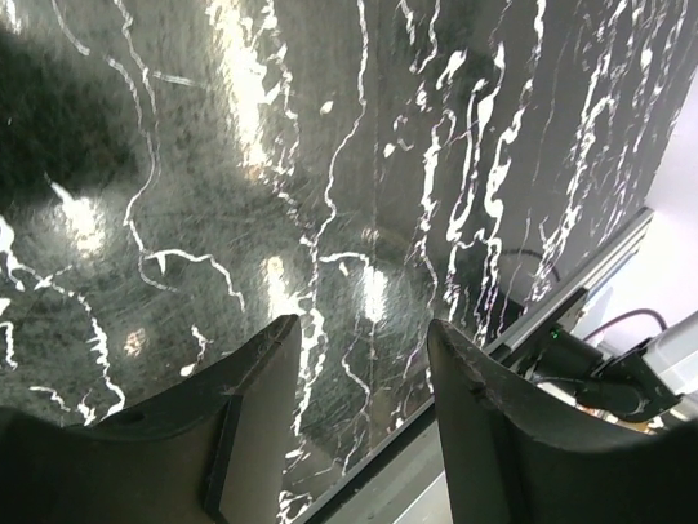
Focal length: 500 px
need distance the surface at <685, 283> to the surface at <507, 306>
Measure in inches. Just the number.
18.1

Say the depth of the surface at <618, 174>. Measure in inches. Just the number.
20.6

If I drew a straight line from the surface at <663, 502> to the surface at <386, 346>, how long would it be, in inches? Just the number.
11.9

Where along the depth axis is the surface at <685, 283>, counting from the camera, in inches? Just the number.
29.3

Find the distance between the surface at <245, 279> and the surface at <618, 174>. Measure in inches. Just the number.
18.2

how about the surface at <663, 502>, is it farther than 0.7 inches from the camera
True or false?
true

